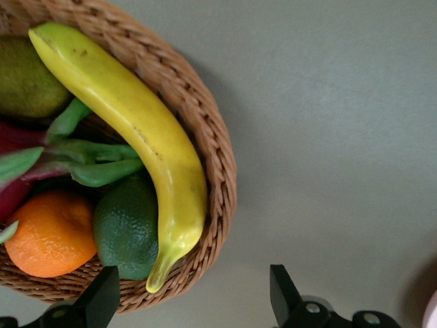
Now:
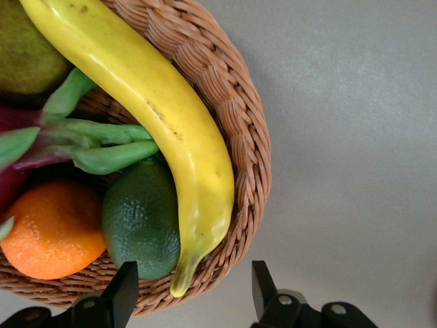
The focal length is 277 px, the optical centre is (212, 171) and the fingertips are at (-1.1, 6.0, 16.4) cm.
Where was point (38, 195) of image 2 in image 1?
[39, 203]
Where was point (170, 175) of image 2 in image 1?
[153, 189]
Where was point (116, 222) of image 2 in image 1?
[104, 228]
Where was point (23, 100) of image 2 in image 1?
[32, 121]
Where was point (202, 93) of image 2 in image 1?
[182, 120]
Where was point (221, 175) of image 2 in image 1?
[195, 190]
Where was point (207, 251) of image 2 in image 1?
[180, 255]
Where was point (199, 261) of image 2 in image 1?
[173, 263]
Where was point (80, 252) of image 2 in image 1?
[73, 254]
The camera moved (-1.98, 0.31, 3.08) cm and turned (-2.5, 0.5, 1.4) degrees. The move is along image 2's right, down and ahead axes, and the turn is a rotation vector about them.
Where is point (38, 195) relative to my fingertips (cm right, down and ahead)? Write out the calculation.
Match in image 1: (39, 203)
Lens distortion: small
Corrected for the turn = (39, 203) rotated by (2.5, -0.5, -1.4) degrees = (37, 195)
Disparity in x = 37 - 38 = -1 px, too small to triangulate
Depth by eye: about 19.1 cm
Right of the camera: about -12.2 cm
Down from the camera: about 1.7 cm
From the fingertips = (right, down, depth) - fingertips = (-12.2, 1.7, 19.1) - (-1.1, 6.0, 16.4) = (-11.1, -4.3, 2.7) cm
Would closing now pinch that exact spot? no
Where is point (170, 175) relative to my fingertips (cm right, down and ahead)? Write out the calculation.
Match in image 1: (153, 189)
Lens distortion: small
Corrected for the turn = (153, 189) rotated by (2.5, -0.5, -1.4) degrees = (151, 178)
Disparity in x = 151 - 170 = -19 px
Pixels from centre = 151 - 212 = -61 px
Depth = (focal length * move right - pixels from centre * move ahead) / disparity = (277 * (-1.98) - (-61) * 3.08) / (-19) = (-548.46 - (-187.88)) / (-19) = -360.58 / (-19) = 19.0 cm
Right of the camera = (x - centre x) * depth / focal length = (170 - 212) * 19.0 / 277 = -2.9 cm
Down from the camera = (y - centre y) * depth / focal length = (175 - 171) * 19.0 / 277 = 0.3 cm
From the fingertips = (right, down, depth) - fingertips = (-2.9, 0.3, 19.0) - (-1.1, 6.0, 16.4) = (-1.8, -5.7, 2.6) cm
Would closing now pinch that exact spot? no
